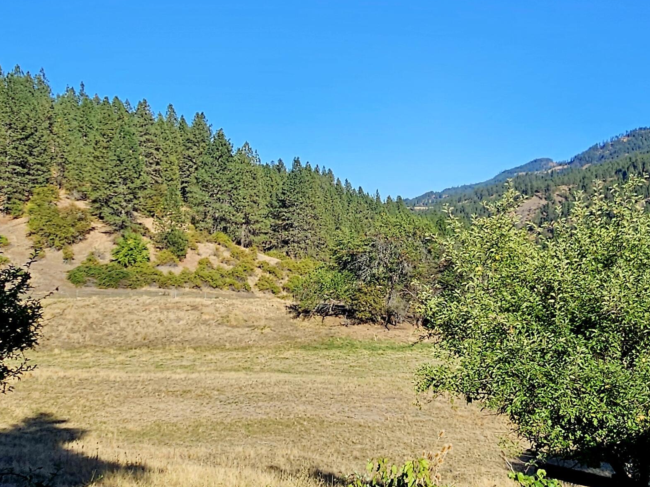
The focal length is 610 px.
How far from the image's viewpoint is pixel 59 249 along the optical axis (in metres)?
80.7

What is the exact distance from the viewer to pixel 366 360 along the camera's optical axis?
57.3 meters

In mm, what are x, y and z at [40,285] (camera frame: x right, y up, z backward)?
(-31637, -4498, -70836)

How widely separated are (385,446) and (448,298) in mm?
12401

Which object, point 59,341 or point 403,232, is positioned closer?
point 59,341

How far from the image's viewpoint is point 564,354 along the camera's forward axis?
1419cm

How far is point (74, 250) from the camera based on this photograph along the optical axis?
81099 millimetres

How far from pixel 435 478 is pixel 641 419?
7.48m

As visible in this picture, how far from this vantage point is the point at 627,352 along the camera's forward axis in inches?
567

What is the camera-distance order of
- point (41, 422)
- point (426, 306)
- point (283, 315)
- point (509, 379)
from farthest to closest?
point (283, 315), point (41, 422), point (426, 306), point (509, 379)

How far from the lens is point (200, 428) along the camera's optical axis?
106 feet

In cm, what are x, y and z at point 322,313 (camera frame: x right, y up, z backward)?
(-10, -801, -7247)

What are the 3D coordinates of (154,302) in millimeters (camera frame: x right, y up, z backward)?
(-17768, -6041, -66313)

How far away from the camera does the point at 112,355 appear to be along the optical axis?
178ft

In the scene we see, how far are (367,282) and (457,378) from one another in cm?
5654

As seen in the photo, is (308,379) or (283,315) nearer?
(308,379)

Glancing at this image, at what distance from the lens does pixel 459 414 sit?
3915 cm

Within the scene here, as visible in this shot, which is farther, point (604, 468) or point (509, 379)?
point (604, 468)

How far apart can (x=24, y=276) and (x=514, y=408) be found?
39.2 feet

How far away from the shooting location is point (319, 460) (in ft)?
85.0

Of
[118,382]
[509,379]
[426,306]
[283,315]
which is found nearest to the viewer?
[509,379]

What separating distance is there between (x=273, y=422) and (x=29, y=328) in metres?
19.9

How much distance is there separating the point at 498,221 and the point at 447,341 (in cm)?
702
